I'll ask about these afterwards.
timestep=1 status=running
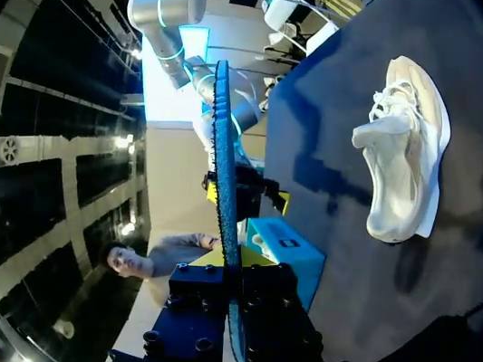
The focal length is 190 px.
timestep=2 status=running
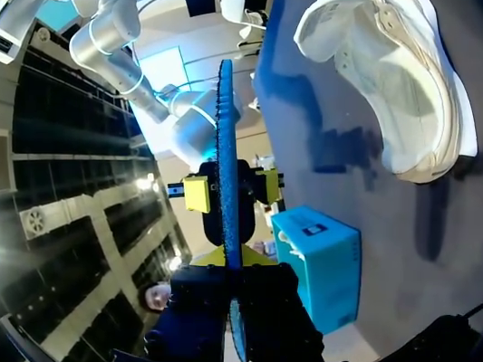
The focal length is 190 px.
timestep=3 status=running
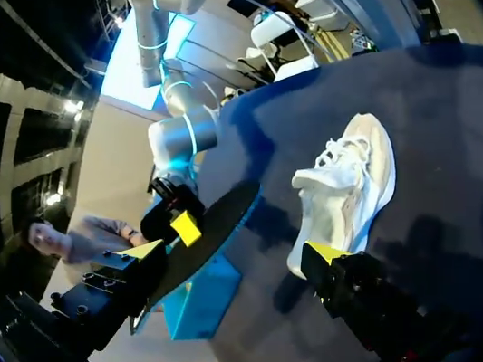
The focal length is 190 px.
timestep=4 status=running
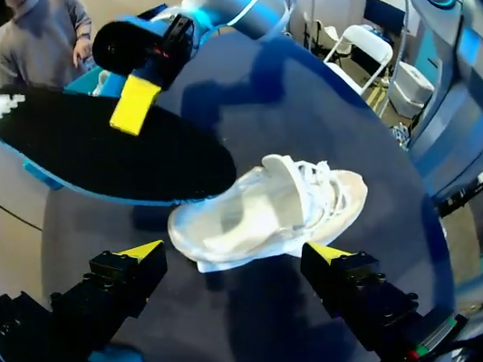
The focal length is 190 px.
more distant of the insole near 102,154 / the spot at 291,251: the spot at 291,251
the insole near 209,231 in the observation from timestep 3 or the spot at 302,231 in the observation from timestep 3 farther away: the spot at 302,231 in the observation from timestep 3
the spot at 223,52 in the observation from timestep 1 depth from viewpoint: 1.904 m
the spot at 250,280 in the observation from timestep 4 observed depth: 0.256 m
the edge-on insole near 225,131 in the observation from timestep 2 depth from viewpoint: 0.085 m
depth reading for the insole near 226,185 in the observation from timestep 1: 0.076 m
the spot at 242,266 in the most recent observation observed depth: 0.266 m
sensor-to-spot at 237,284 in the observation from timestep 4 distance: 0.254 m
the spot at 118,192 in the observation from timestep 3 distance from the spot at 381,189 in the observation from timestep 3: 2.645 m
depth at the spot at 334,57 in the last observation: 1.642 m
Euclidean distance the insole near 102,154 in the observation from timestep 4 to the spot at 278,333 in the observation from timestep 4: 0.300 m
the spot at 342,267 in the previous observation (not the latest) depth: 0.068 m
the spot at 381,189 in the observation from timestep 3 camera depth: 0.231 m
